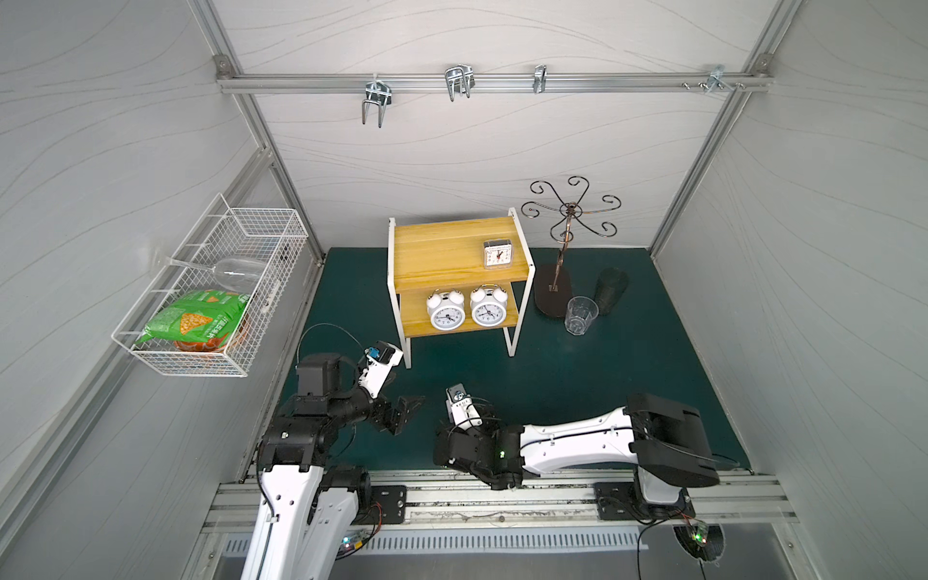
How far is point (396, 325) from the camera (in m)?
0.793
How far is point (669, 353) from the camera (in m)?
1.006
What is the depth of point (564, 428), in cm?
51.9
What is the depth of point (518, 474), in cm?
55.6
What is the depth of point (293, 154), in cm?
98.7
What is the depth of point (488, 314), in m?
0.821
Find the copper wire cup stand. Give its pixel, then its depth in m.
(553, 282), 1.092 m
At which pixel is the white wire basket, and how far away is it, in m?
(209, 305), 0.588 m
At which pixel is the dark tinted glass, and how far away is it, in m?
(611, 283), 0.985 m
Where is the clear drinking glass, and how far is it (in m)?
(580, 311), 1.037 m
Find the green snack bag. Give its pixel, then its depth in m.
(195, 321), 0.548 m
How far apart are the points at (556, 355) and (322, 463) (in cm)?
67.5
